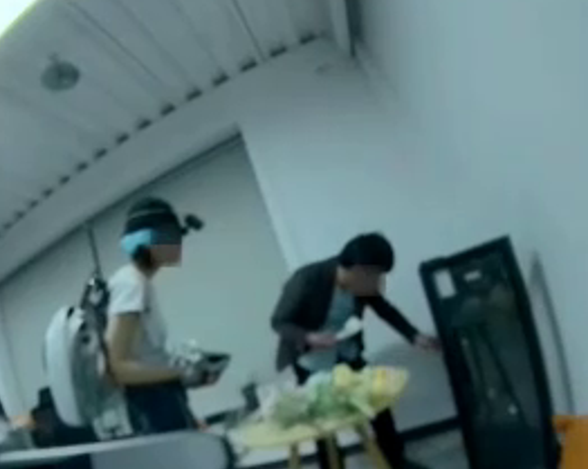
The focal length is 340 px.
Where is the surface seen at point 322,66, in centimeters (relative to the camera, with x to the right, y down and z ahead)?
(21.1, -122.3, 243.2)

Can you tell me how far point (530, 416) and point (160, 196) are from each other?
2.809 m

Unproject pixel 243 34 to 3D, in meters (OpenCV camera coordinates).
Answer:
(-0.314, -1.355, 2.193)

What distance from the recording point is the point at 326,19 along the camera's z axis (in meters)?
2.294

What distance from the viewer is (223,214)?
2.564 metres

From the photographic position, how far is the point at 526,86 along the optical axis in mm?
884

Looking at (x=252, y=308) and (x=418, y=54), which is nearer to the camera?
(x=418, y=54)

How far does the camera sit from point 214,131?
2533 mm

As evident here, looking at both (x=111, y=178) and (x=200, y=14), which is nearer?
(x=200, y=14)

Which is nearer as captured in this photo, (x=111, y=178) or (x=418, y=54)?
(x=418, y=54)

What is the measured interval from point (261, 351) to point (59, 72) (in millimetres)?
2097

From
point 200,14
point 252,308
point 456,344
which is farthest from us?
point 252,308

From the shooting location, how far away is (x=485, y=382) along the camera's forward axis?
114.9 cm

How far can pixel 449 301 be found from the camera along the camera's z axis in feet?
4.174

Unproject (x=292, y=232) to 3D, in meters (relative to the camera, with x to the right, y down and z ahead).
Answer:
(-0.006, -0.017, 2.282)

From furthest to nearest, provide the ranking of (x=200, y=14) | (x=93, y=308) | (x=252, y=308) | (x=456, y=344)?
1. (x=252, y=308)
2. (x=200, y=14)
3. (x=456, y=344)
4. (x=93, y=308)

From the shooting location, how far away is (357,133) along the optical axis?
7.605 ft

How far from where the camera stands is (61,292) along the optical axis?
2.831 m

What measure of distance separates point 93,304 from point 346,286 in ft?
3.243

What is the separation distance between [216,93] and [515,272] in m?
2.351

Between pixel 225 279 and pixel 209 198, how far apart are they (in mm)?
649

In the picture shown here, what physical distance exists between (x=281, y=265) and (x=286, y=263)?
0.036 metres

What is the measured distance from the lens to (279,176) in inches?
93.52
